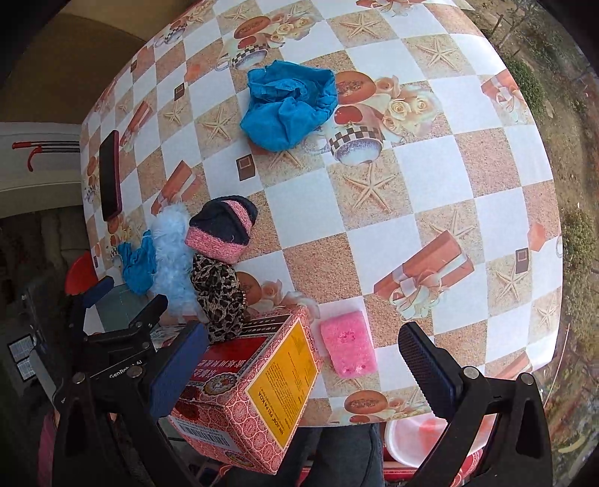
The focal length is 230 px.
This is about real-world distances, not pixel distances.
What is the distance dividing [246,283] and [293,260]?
0.063m

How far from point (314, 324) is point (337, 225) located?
0.347 feet

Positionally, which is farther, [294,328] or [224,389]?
[294,328]

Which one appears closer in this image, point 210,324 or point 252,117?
point 252,117

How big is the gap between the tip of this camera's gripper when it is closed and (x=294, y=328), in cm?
8.0

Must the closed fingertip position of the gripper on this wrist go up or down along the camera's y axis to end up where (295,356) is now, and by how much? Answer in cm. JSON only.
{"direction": "down", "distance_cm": 5.0}

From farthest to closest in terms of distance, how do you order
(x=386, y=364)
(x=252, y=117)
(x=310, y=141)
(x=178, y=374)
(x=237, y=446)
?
(x=386, y=364) → (x=310, y=141) → (x=252, y=117) → (x=237, y=446) → (x=178, y=374)

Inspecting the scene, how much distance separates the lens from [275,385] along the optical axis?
5.78 inches

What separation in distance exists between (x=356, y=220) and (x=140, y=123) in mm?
362

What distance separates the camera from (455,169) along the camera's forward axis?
16.9cm

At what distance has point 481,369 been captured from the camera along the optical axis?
0.617 ft

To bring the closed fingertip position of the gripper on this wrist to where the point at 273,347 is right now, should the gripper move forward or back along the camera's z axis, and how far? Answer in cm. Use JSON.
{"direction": "forward", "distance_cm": 3.3}

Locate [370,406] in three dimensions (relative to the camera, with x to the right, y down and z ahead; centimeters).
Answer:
(8.4, 18.5, 23.2)

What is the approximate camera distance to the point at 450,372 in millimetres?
64

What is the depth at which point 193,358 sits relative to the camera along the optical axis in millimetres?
93

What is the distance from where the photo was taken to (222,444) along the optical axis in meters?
0.105

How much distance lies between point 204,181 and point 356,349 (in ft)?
0.807

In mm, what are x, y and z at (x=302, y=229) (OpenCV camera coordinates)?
(0, -26, 221)

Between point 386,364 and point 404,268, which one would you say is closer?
point 404,268

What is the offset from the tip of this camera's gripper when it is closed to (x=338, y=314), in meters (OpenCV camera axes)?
(0.037, 0.023, 0.099)

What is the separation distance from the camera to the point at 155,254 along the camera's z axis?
9.03 inches

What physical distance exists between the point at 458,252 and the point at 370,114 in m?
0.154

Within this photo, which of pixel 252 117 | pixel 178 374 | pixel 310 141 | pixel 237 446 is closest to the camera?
pixel 178 374

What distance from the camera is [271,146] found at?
0.602 feet

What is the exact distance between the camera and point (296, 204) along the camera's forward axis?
218 mm

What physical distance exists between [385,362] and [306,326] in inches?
3.85

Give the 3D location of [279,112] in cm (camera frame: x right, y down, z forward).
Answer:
(-1.8, -11.2, 15.5)
